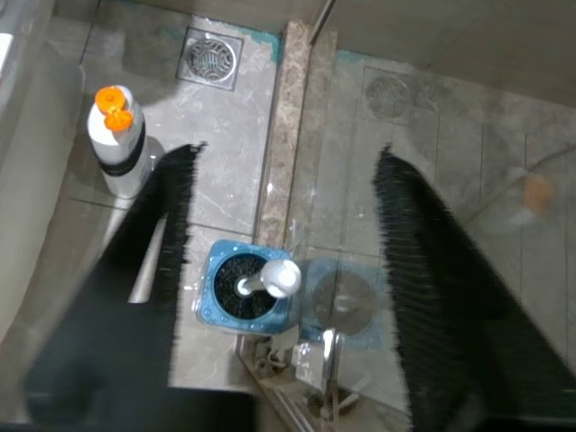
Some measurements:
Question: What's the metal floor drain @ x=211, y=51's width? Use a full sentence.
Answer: A gripper closing on the metal floor drain @ x=211, y=51 needs an opening of about 9.7 cm.

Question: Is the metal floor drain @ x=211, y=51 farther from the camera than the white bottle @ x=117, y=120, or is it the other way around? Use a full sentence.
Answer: Of the pair the metal floor drain @ x=211, y=51 and the white bottle @ x=117, y=120, the one farther out is the metal floor drain.

